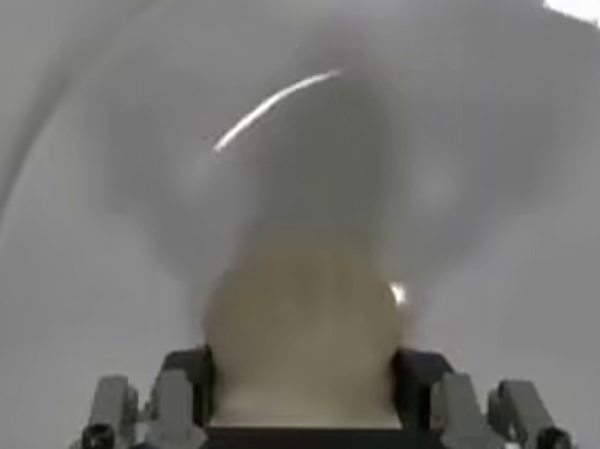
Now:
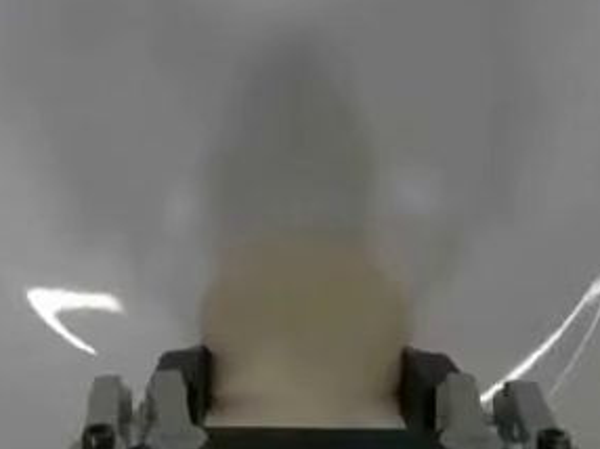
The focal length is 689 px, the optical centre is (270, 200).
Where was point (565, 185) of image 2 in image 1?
out of view
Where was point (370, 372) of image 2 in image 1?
moved
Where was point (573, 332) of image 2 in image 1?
out of view
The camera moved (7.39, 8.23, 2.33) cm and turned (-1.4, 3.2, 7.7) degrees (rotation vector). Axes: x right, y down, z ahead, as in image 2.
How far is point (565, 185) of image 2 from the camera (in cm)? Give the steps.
Match in image 1: out of view, so can't triangulate
Estimated depth ≈ 26.0 cm
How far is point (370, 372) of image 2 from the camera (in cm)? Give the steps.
Match in image 1: it moved, so can't triangulate
Estimated depth ≈ 22.0 cm
